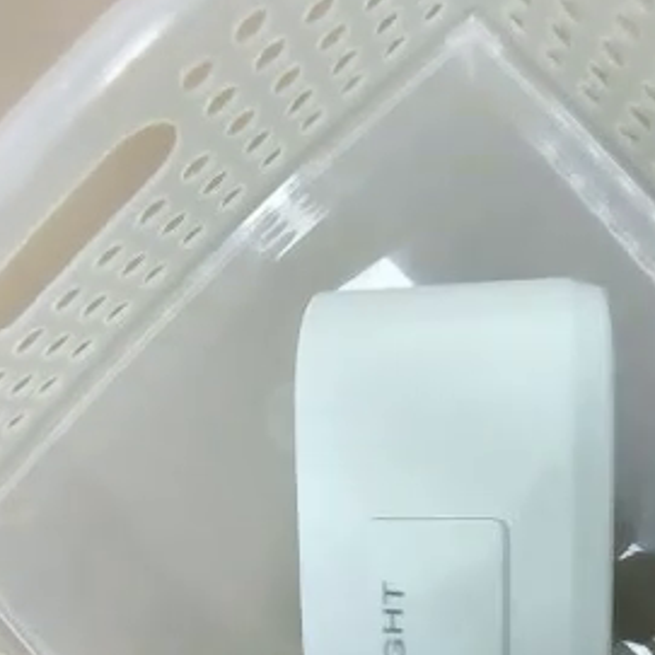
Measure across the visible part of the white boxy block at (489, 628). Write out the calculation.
True size ~ 4.9 cm
Opposite edges: (300, 628), (610, 628)
Apparent size = 610 - 300 = 310 px
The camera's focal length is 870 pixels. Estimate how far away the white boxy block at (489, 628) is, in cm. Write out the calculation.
Distance = focal length * true size / apparent size = 870 * 4.9 / 310 = 13.8 cm
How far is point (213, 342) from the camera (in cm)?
20.1
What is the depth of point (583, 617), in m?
0.133
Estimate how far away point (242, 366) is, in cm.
20.1
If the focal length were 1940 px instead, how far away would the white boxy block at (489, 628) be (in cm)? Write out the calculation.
Distance = focal length * true size / apparent size = 1940 * 4.9 / 310 = 30.7 cm
